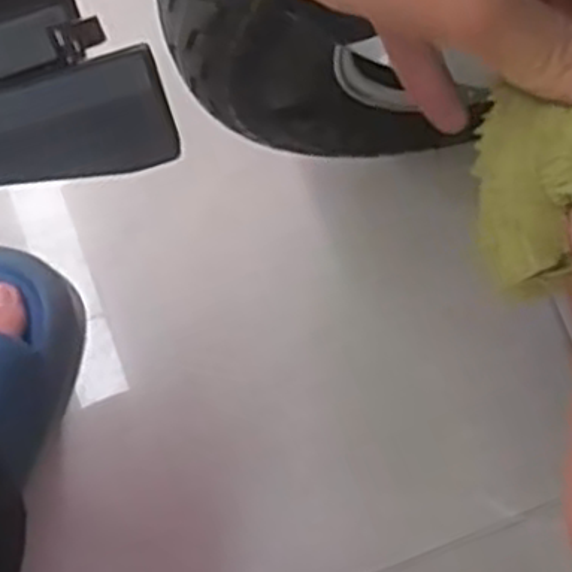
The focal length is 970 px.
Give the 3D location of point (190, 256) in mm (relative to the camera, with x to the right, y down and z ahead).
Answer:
(-67, -21, 704)

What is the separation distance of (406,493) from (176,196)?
262 millimetres

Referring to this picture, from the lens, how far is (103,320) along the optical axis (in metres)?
0.705

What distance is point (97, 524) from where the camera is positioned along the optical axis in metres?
0.684

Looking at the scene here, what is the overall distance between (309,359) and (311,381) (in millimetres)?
16

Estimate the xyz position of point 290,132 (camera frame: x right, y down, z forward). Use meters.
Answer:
(0.003, -0.087, 0.556)

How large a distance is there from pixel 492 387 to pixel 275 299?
0.545ft

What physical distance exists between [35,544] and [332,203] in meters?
0.309

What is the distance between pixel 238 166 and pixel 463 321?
0.631 feet

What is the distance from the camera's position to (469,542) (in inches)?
25.29

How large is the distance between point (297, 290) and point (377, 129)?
0.150 m

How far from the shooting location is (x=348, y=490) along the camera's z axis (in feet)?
2.196

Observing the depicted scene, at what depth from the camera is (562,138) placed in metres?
0.272

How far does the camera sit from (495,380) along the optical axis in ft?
2.160

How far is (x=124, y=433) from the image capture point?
2.285 ft

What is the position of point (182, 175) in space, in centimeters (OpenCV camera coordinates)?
(-7.1, -7.7, 69.4)

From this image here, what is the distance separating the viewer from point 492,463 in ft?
2.131

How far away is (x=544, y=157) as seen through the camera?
276mm
